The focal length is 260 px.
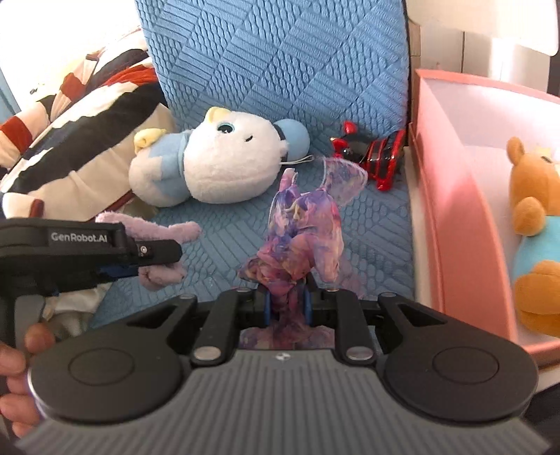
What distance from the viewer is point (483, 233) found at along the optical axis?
4.58 inches

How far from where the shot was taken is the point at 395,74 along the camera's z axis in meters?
0.253

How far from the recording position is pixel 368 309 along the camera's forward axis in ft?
0.282

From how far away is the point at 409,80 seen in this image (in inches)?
10.31

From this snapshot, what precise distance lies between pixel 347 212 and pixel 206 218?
186 mm

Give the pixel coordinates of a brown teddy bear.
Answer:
[536,231]

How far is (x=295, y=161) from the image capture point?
34.6cm

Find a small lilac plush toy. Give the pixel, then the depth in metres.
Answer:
(165, 233), 0.191 metres

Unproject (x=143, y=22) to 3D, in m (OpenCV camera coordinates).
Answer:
(-0.212, -0.293, 0.259)

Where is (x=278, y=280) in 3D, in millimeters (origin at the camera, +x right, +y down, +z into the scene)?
(-3, 30, 118)

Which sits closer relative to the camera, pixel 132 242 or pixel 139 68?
pixel 132 242

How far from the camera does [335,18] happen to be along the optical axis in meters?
0.229

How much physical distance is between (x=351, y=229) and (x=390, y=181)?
3.09 inches

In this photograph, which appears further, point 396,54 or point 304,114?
point 304,114

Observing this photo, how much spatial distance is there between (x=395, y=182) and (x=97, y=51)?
154.9cm

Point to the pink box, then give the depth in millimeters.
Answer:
(455, 217), 167 millimeters

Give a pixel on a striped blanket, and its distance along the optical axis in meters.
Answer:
(70, 140), 0.275 meters

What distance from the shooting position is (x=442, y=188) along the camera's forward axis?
0.653 feet

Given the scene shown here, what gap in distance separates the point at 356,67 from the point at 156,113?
0.330m

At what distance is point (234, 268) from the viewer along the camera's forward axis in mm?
278

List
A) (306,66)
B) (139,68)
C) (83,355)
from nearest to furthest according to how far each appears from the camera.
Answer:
(83,355), (306,66), (139,68)

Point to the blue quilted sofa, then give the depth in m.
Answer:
(280, 70), 0.300 m
